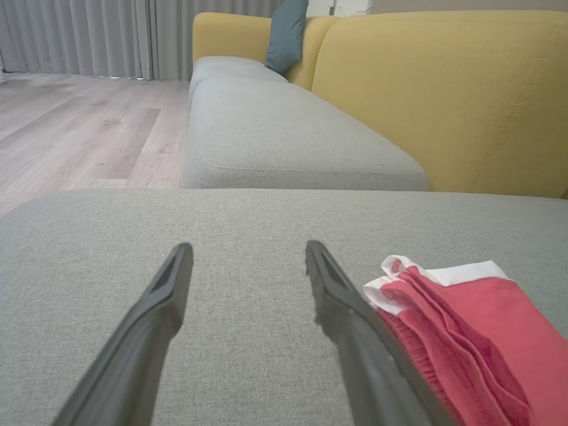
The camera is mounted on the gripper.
<question>Camera distance of point (x=115, y=87) (centimetres)?</question>
<answer>about 265.4 cm</answer>
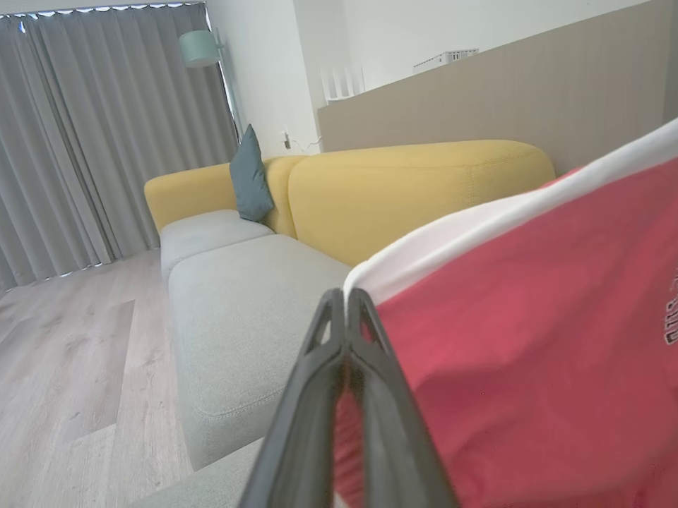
<question>Camera distance of point (x=206, y=219) (centimetres)?</question>
<answer>about 230.2 cm</answer>
